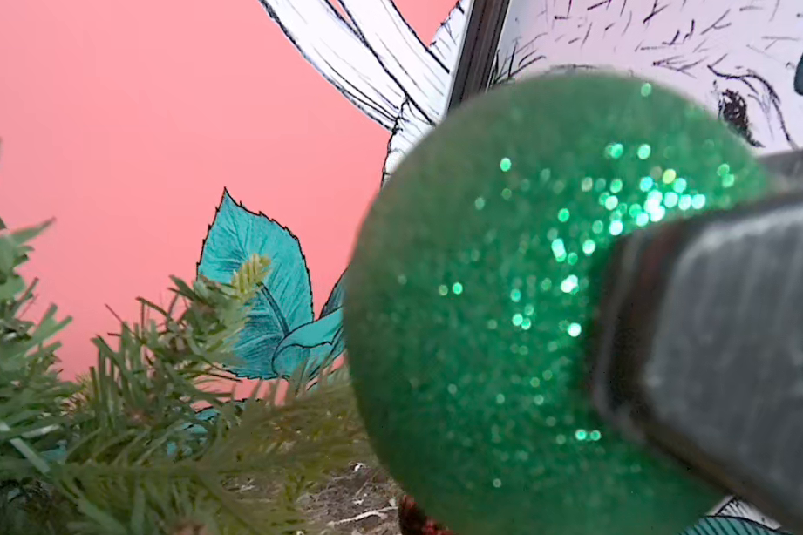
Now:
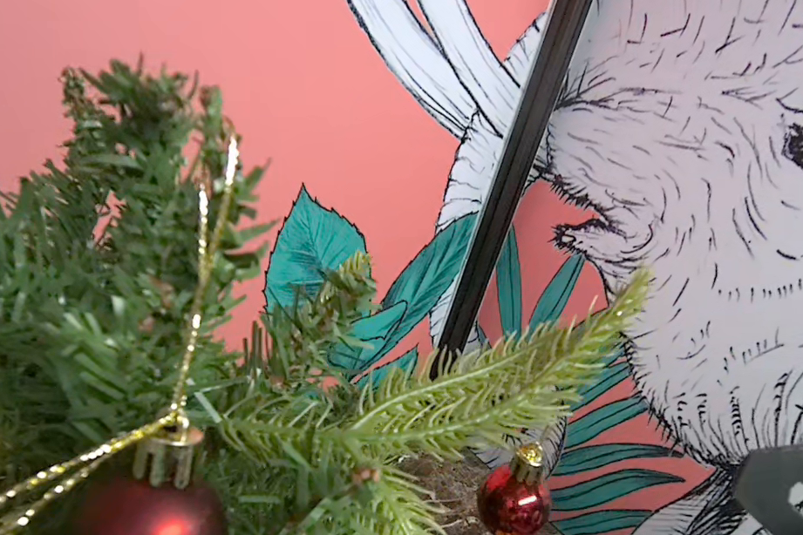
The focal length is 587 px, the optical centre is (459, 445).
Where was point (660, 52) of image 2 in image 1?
[588, 26]
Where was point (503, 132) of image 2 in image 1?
[436, 119]
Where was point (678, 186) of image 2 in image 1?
hidden
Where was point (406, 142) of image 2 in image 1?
[333, 137]
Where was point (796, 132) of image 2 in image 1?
[730, 98]
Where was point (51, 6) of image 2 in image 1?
out of view
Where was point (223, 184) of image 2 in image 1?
out of view
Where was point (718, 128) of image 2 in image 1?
hidden
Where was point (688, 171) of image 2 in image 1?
hidden
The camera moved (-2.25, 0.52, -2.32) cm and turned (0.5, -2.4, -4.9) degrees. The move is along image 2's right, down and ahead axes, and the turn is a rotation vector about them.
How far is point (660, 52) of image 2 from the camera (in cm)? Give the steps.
Match in image 1: (588, 26)
Lens distortion: small, but non-square pixels can throw off triangulation
Depth: about 65.2 cm
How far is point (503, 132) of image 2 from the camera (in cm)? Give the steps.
Match in image 1: (436, 119)
Lens distortion: small, but non-square pixels can throw off triangulation
Depth: about 75.4 cm
